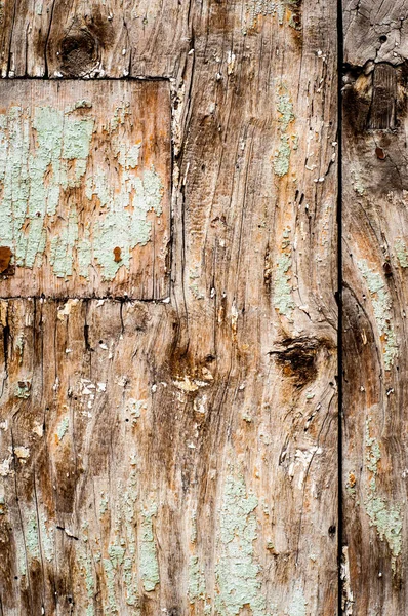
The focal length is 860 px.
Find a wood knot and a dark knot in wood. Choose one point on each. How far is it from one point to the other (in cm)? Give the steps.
Wood knot: at (299, 358), depth ≈ 45.4 cm
Dark knot in wood: at (79, 53), depth ≈ 45.5 cm
Difference across the image ≈ 19.8 cm
Depth difference = 45.5 - 45.4 = 0.1 cm
Total distance = √(difference across the image² + depth difference²) = √(19.8² + 0.1²) = 19.8 cm
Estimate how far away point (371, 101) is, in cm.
45.3
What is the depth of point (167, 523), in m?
0.46
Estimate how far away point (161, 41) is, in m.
0.46
